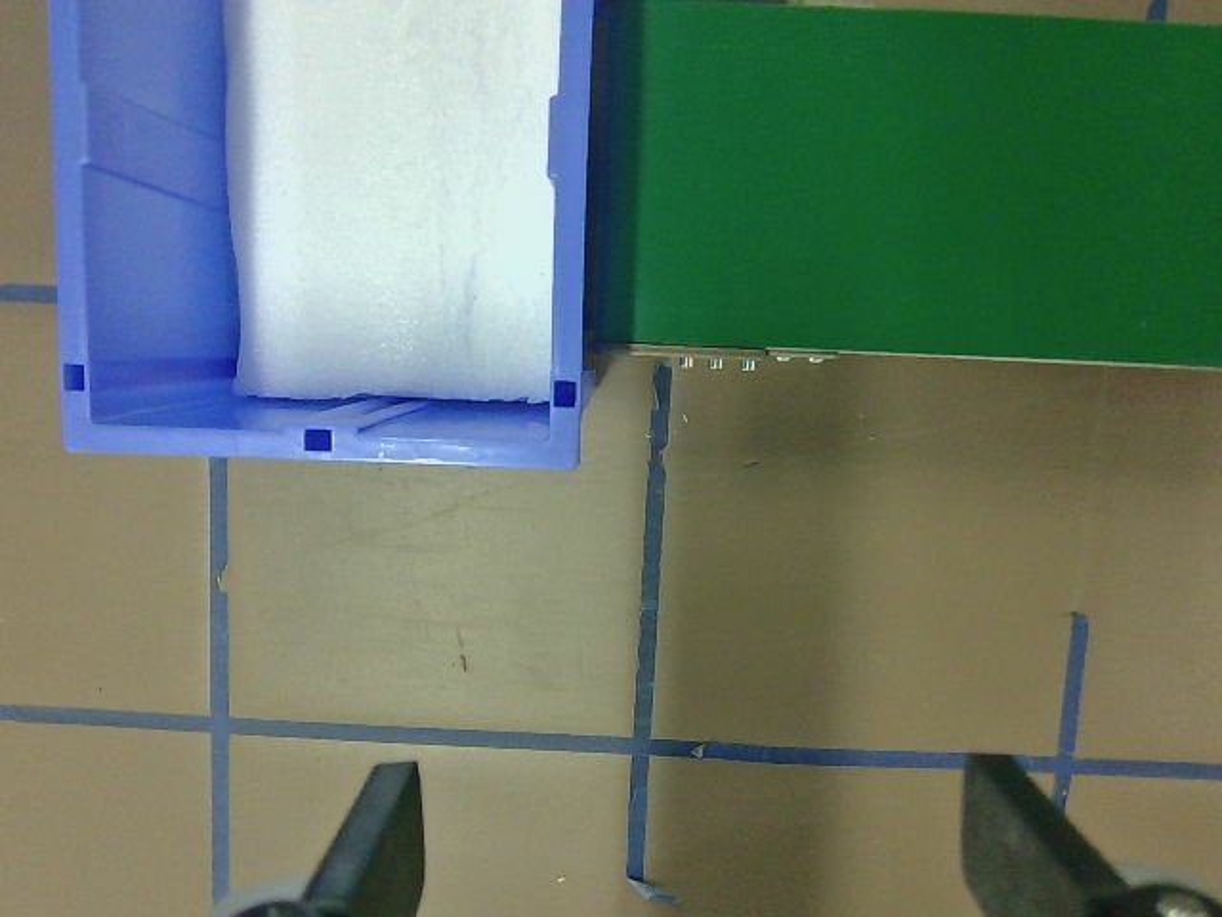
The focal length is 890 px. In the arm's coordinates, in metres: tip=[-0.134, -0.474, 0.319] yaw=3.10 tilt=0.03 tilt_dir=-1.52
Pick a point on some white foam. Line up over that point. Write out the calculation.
White foam: at (392, 205)
Going straight down, the gripper lands at: (645, 515)
Offset right in the image ≈ -0.122 m
Offset up in the image ≈ 0.161 m
Image right, in the arm's axes = (cos(yaw), sin(yaw)) = (cos(3.10), sin(3.10)) = (-0.999, 0.042)
Image up, in the arm's axes = (-sin(yaw), cos(yaw)) = (-0.042, -0.999)
Move = offset right × image right + offset up × image up = -0.122 × (-0.999, 0.042) + 0.161 × (-0.042, -0.999) = (0.115, -0.166) m
Target = tip + move = (-0.134, -0.474) + (0.115, -0.166) = (-0.019, -0.640) m
Distance to move = √(0.115² + (-0.166)²) = 0.202 m
Lined up already (within 0.02 m)? 0.202 ≥ 0.02, so no
